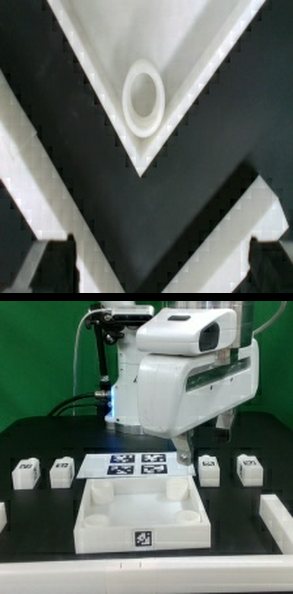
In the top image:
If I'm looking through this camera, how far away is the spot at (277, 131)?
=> I'd estimate 19.7 centimeters.
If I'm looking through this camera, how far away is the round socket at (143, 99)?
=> I'd estimate 18.6 centimeters.
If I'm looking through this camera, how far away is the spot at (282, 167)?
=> I'd estimate 20.4 centimeters.
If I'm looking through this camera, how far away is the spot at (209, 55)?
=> I'd estimate 17.3 centimeters.
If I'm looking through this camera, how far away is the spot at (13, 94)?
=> I'd estimate 18.2 centimeters.
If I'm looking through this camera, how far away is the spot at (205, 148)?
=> I'd estimate 19.8 centimeters.
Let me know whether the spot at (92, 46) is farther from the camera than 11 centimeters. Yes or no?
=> yes
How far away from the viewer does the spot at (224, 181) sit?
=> Roughly 20.4 centimeters.
